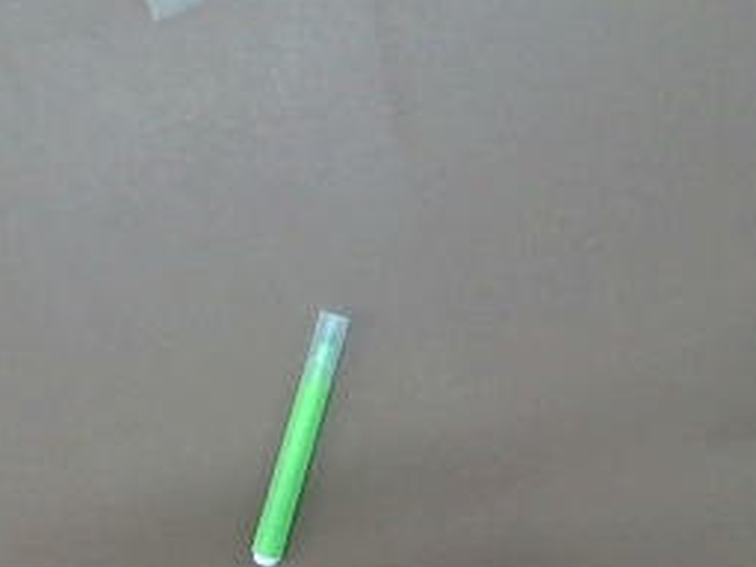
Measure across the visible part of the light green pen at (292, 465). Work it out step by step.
Physical size ≈ 13.2 cm
Opposite edges: (265, 566), (334, 313)
Size in pixels = √((334 − 265)² + (566 − 313)²) = 262 px
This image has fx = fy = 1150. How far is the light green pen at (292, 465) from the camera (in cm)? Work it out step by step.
Depth = focal length × physical size / size in pixels = 1150 × 13.2 / 262 = 57.9 cm
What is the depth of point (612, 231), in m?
0.55
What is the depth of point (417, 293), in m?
0.56
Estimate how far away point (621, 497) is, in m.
0.57
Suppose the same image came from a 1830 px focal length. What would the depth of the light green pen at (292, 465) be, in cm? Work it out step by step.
Depth = focal length × physical size / size in pixels = 1830 × 13.2 / 262 = 92.2 cm
